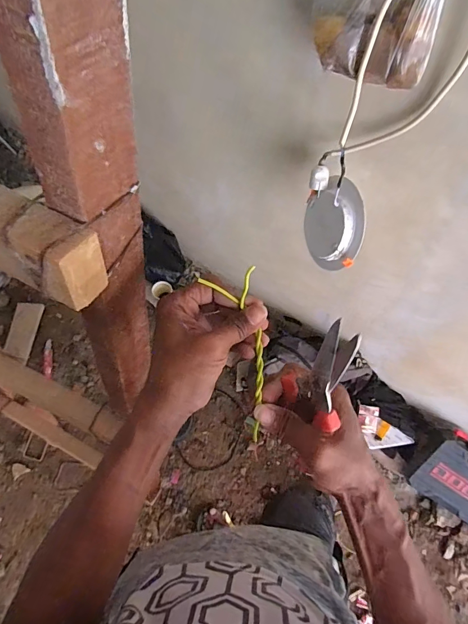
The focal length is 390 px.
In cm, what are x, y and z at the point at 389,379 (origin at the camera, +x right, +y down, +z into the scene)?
(50.1, 22.0, 121.3)

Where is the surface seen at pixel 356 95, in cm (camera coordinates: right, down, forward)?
(17.6, -30.8, 57.0)

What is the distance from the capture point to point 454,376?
3.310 ft

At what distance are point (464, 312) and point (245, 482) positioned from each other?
35.09 inches

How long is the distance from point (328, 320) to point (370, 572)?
36.25 inches

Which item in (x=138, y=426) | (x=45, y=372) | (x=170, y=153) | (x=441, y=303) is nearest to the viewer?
(x=138, y=426)

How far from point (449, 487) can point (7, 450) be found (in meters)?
1.46

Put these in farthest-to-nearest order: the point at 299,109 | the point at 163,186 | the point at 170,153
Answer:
the point at 163,186 > the point at 170,153 > the point at 299,109

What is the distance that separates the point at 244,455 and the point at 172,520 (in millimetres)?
313

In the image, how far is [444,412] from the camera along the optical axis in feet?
3.73

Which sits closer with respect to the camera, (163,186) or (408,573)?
(408,573)

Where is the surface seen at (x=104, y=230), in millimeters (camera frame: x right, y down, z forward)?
(-92, -57, 282)

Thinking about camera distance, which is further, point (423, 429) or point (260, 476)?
point (260, 476)

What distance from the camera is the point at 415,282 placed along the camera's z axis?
2.655 ft

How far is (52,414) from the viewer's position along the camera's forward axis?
1.05 meters

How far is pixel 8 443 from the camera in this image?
131.7 cm

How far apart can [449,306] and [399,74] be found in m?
0.48

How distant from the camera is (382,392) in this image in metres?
1.23

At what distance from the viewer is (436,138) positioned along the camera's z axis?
58.7cm

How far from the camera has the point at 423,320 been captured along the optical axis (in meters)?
0.88

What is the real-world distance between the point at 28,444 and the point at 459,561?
4.846 feet

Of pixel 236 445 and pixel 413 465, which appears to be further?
pixel 236 445

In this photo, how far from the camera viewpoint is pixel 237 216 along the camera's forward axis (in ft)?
3.73
